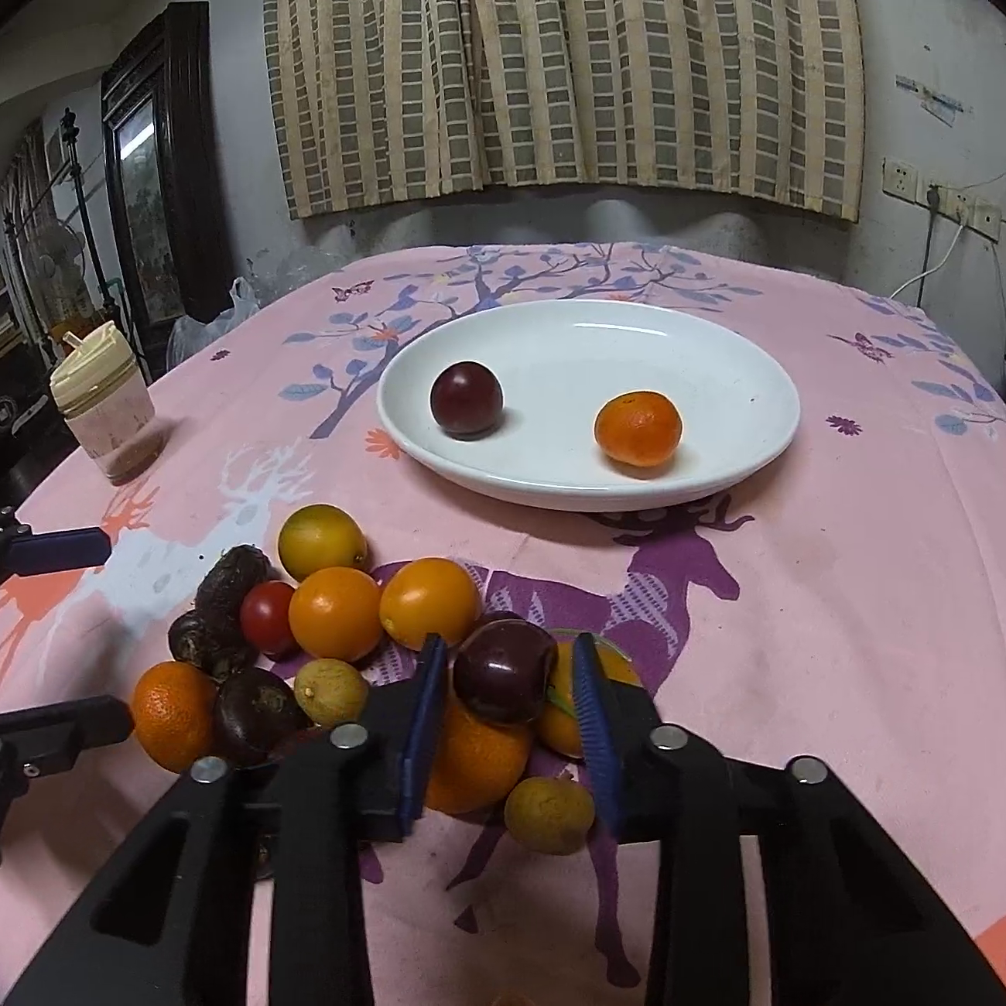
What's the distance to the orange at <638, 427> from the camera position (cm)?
21.5 cm
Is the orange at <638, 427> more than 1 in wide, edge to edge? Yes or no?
yes
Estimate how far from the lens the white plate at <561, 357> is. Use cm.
34.4 cm
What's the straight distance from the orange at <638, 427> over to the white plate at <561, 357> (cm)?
15.4 cm
